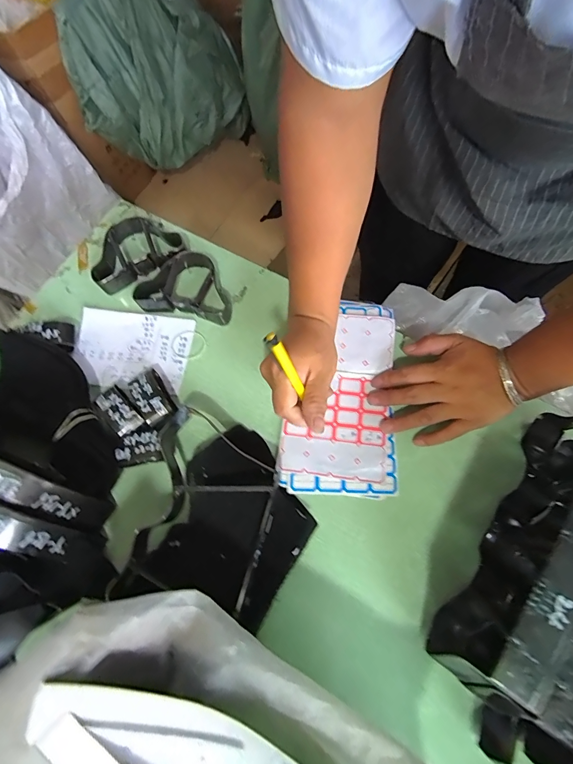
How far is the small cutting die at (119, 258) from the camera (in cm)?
49.4
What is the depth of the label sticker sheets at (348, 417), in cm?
41.4
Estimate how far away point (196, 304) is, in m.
0.455
